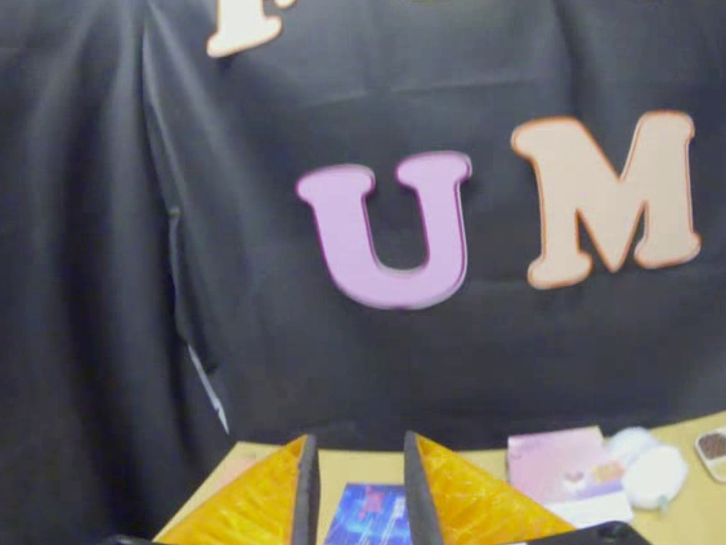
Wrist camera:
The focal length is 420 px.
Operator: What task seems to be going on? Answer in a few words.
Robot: Reaching toward items on a table
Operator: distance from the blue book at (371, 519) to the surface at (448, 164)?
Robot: 73.0 centimetres.
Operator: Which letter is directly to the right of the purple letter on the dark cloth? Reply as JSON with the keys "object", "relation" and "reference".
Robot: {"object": "orange letter M", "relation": "right of", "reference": "purple letter U"}
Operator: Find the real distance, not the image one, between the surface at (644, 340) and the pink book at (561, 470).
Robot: 40.2 centimetres.
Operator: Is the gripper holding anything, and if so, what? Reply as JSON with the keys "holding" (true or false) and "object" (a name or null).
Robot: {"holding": false, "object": null}
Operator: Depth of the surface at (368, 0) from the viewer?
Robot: 69.2 centimetres.
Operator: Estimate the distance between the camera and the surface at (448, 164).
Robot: 75.2 centimetres.
